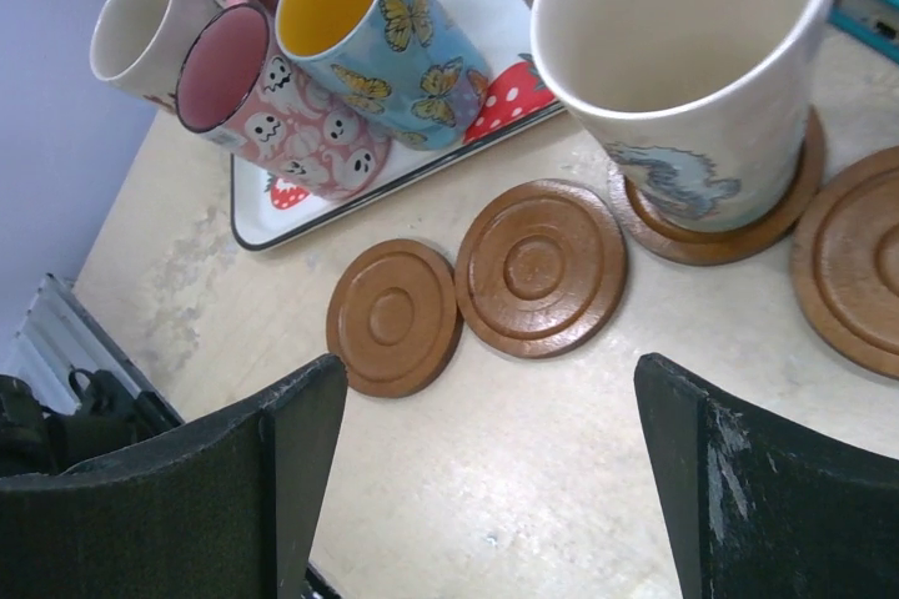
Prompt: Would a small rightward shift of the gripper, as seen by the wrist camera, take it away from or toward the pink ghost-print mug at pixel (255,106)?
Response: Away from

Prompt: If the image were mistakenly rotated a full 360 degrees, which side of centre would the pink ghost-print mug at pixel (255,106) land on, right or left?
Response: Left

